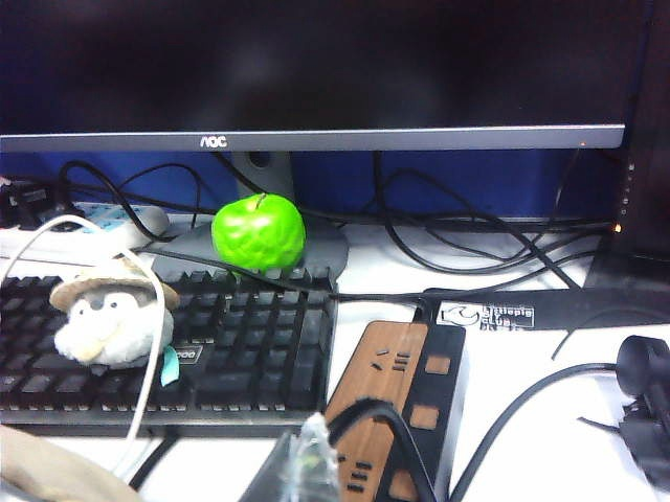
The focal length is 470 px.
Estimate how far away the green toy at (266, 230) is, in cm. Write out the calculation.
Actual size ≈ 7.8 cm
Edges: (213, 241), (303, 224)
Size in pixels = √((303 - 213)² + (241 - 224)²) = 92 px
Depth = focal length × actual size / size in pixels = 470 × 7.8 / 92 = 39.8 cm
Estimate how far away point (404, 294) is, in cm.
40.6
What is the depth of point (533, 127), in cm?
34.1
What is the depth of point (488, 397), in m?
0.31
